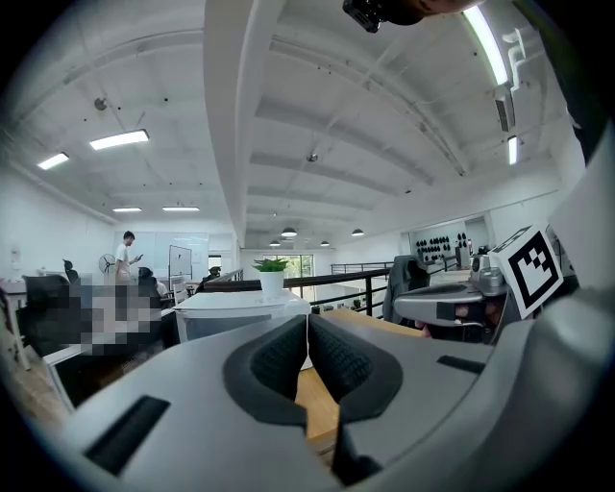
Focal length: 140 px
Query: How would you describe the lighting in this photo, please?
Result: Bright, with ceiling lights on.
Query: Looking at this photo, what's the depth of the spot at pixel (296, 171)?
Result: ~4.02 meters.
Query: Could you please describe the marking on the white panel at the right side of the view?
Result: It has a black square marker with a blocky white pattern inside it.
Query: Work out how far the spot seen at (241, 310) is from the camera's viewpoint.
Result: ~0.42 meters.
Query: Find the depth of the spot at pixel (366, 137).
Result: ~2.74 meters.
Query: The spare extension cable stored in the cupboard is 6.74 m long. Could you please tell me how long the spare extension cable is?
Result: The spare extension cable is 6.74 m long.
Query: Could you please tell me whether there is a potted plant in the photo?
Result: Yes, there is a green plant in a white pot.
